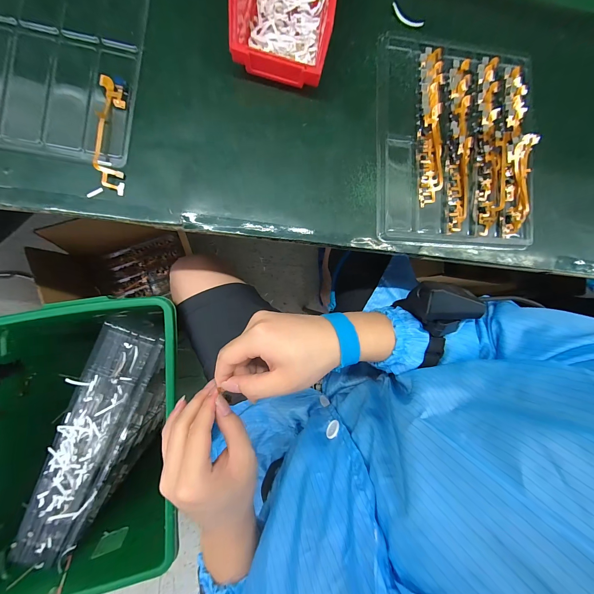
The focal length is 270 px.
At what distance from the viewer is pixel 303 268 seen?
1.087 m

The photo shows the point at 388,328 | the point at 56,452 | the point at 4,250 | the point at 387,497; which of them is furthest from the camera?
the point at 4,250

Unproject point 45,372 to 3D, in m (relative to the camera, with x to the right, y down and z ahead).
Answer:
(-0.495, 0.148, 0.537)

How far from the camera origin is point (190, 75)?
0.331m

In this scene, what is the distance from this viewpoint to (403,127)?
0.365 metres

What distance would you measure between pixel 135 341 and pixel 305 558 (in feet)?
1.371

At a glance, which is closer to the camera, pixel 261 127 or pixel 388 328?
pixel 388 328

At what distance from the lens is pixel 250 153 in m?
0.338

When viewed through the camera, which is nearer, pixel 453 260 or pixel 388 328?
pixel 388 328

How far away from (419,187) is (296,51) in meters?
0.231

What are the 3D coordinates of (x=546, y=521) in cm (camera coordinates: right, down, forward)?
(12.2, 11.0, 13.4)

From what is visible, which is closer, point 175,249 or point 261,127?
point 261,127

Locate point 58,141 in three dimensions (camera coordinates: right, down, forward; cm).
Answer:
(-26.9, -17.6, 30.8)

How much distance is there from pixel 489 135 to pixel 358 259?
26.9 cm

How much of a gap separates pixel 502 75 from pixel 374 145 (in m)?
0.226

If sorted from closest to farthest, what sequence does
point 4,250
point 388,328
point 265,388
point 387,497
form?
point 387,497, point 265,388, point 388,328, point 4,250

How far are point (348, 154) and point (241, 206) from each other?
0.506 feet

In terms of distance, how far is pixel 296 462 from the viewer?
28.2 cm

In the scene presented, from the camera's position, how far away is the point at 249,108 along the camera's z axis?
0.339 m

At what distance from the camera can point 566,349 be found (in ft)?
0.738

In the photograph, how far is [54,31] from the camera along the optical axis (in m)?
0.313

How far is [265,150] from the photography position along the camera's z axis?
1.115 ft

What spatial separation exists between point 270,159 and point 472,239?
28.9cm
